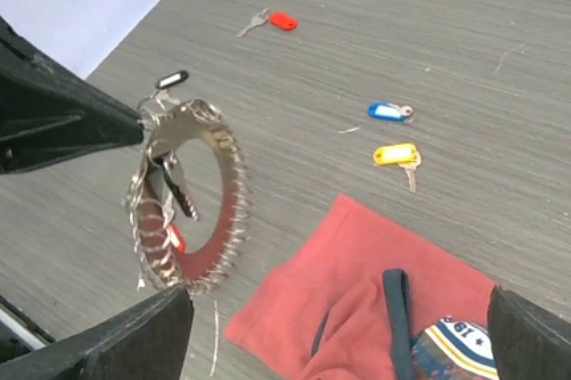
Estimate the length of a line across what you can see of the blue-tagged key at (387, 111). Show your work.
Real size ≈ 5.2 cm
Edge pixels: (368, 109), (411, 114)
Size in pixels = sqrt((411 - 368)^2 + (114 - 109)^2) = 43 px
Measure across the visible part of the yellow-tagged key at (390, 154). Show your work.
Real size ≈ 4.7 cm
Edge pixels: (373, 156), (415, 152)
Size in pixels = sqrt((415 - 373)^2 + (156 - 152)^2) = 42 px
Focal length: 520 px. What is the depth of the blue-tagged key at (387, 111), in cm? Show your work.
Depth = focal length * real size / size in pixels = 520 * 5.2 / 43 = 62.9 cm
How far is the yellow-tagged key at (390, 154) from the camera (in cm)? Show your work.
Depth = focal length * real size / size in pixels = 520 * 4.7 / 42 = 58.2 cm
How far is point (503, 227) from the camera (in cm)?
51.1
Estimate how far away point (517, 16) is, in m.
0.637
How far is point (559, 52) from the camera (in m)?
0.597
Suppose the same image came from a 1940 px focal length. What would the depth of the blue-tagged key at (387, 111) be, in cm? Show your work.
Depth = focal length * real size / size in pixels = 1940 * 5.2 / 43 = 234.6 cm
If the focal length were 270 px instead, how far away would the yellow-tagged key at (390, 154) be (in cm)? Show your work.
Depth = focal length * real size / size in pixels = 270 * 4.7 / 42 = 30.2 cm
